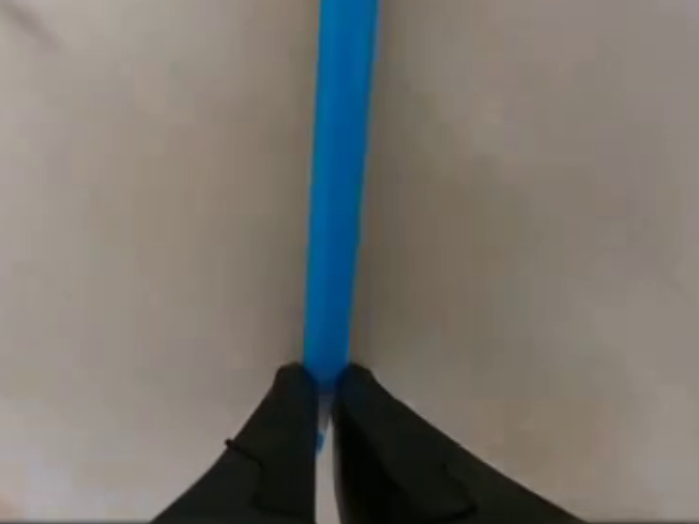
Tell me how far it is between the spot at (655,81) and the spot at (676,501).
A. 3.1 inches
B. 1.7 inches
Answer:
A
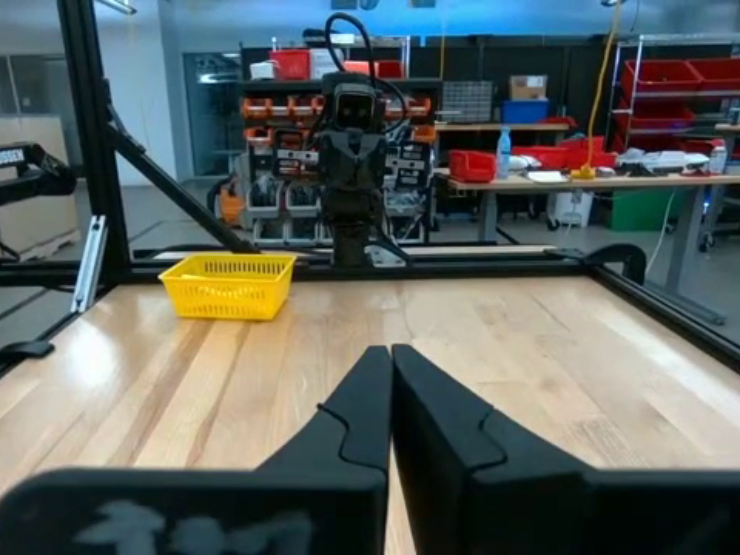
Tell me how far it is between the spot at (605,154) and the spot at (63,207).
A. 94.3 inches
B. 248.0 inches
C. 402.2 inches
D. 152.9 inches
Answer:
D
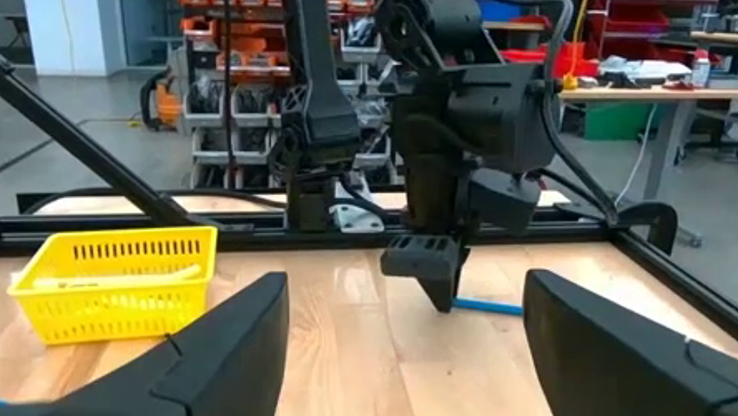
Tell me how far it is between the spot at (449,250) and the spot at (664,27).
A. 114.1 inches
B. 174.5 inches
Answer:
B
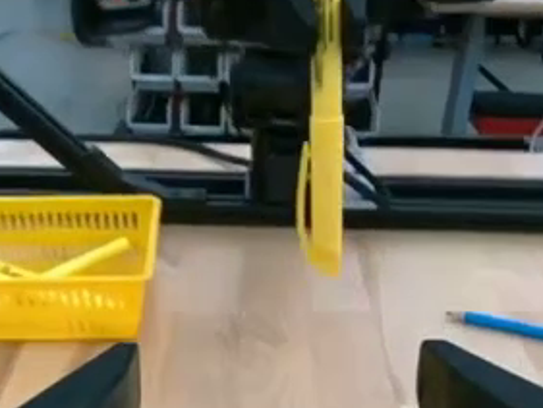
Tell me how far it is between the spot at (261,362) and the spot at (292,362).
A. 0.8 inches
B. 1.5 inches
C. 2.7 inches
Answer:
A
